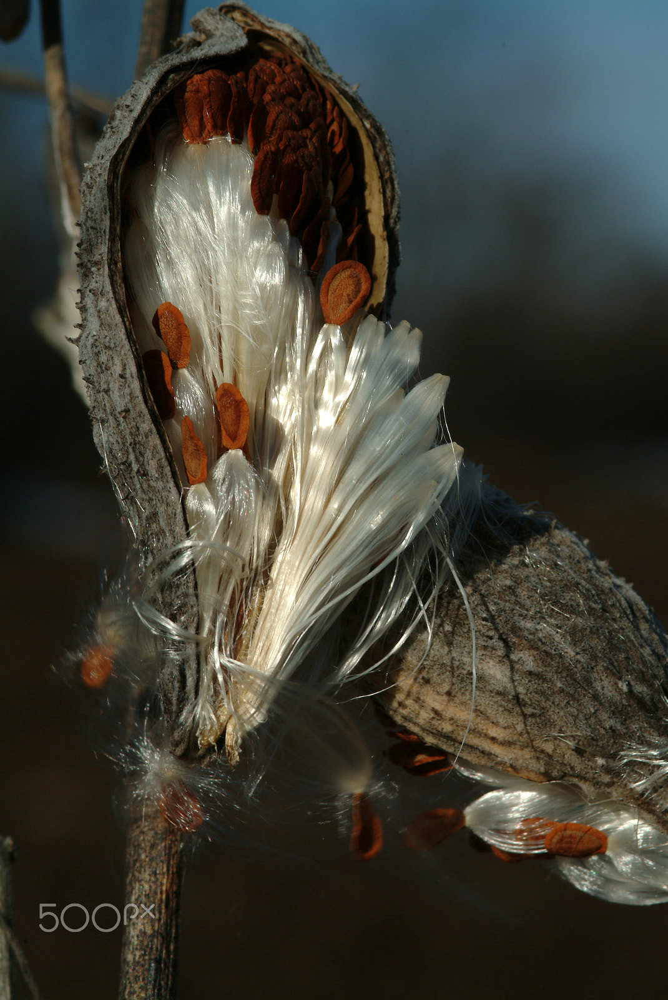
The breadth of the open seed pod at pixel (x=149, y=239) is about 36 millimetres.
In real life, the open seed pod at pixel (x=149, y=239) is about 86 millimetres long.
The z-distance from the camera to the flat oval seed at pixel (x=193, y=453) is 93 millimetres.
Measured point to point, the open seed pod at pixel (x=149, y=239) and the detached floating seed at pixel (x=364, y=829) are 79 millimetres apart.
